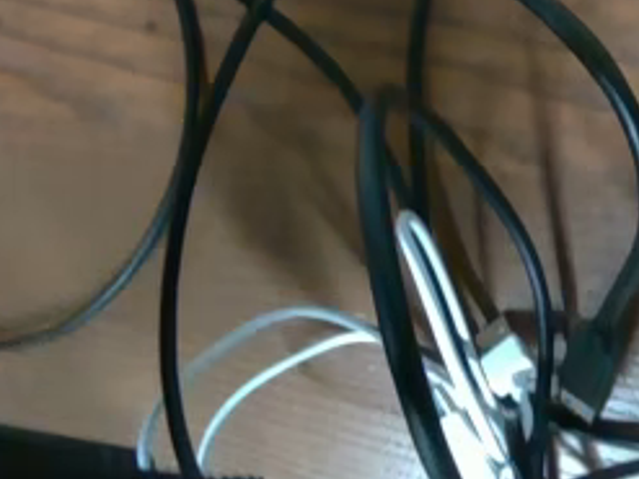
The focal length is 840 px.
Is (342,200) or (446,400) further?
(342,200)

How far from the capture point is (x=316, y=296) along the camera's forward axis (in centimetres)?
28.8

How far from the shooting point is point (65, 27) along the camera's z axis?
1.116 ft

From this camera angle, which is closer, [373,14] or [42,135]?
[373,14]

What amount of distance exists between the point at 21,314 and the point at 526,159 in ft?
0.733

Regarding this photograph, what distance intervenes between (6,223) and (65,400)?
75 mm

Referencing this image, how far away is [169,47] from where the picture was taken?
0.315m

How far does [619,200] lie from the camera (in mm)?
232

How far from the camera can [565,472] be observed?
0.803ft

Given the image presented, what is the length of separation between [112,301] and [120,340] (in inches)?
0.60

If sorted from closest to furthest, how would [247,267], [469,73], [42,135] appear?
[469,73], [247,267], [42,135]

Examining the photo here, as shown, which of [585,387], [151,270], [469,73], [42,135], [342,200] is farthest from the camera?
[42,135]

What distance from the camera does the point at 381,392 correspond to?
0.277 metres

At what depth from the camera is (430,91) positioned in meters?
0.262

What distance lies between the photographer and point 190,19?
308 millimetres

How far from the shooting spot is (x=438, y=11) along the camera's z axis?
25.8 centimetres

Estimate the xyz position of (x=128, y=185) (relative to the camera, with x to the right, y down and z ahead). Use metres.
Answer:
(-0.069, -0.020, 0.330)

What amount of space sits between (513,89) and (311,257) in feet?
0.291

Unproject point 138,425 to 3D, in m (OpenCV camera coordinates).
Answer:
(-0.068, 0.073, 0.337)

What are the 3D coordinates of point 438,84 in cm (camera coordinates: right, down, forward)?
(3.7, -4.8, 26.0)

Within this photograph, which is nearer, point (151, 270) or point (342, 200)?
point (342, 200)

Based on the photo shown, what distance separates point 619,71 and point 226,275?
0.503 ft

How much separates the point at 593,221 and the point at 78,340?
21.1 centimetres
